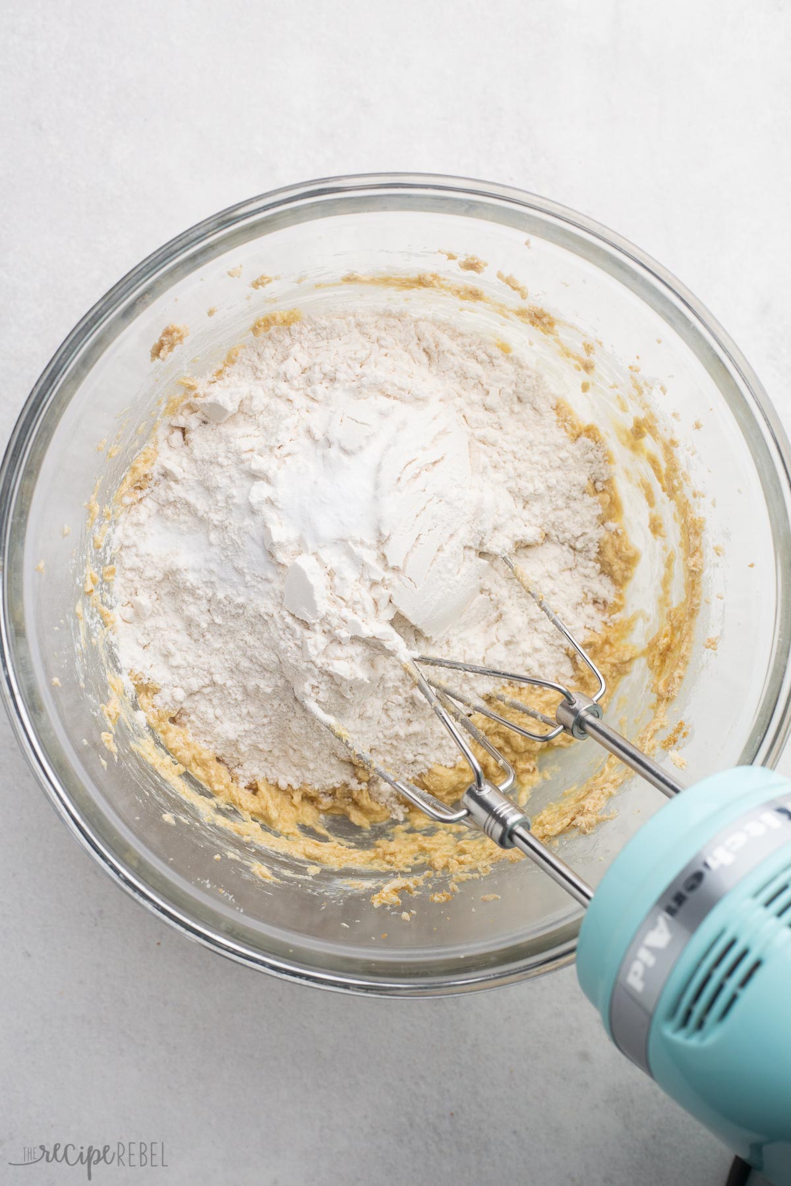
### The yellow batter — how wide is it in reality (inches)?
7.7in

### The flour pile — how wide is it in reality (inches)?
6.1in

